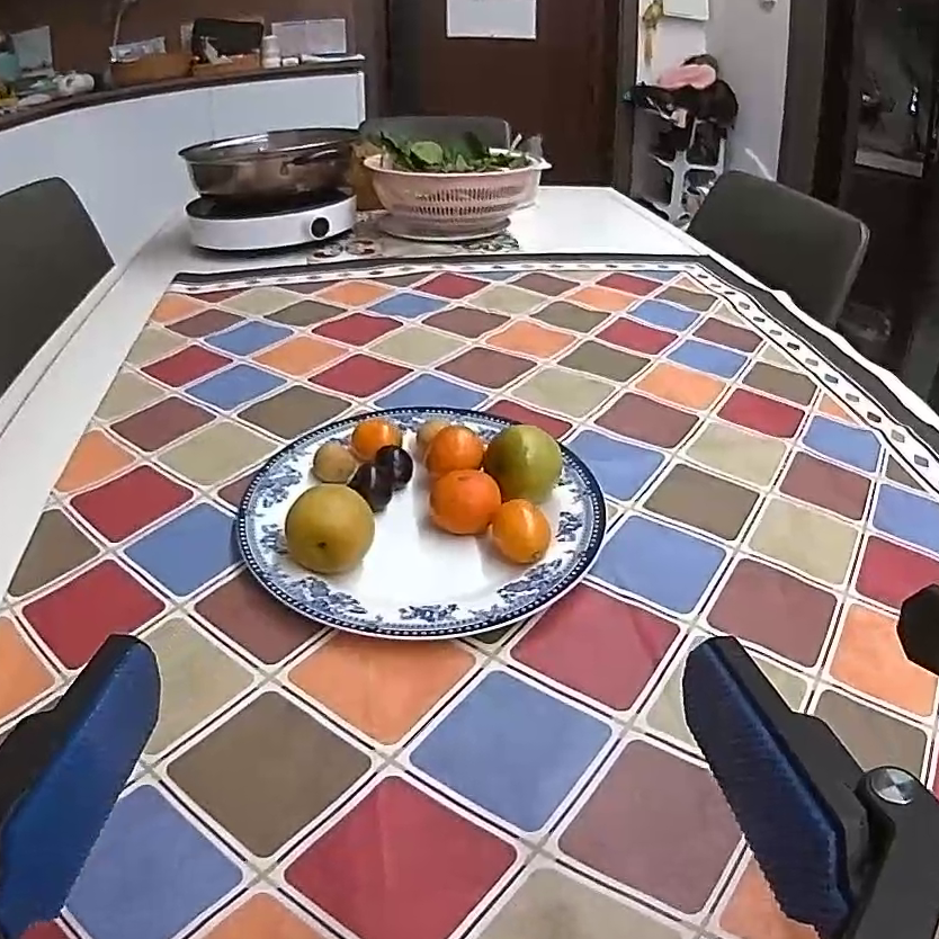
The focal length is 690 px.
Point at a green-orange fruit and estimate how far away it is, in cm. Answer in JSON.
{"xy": [522, 462], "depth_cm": 40.6}
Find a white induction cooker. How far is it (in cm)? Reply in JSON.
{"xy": [273, 217], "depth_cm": 86.3}
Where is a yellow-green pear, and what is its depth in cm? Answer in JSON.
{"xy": [329, 529], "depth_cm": 35.9}
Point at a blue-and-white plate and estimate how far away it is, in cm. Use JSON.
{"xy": [419, 589], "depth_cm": 36.9}
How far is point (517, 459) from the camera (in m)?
0.41
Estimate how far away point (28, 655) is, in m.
0.32
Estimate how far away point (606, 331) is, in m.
0.67
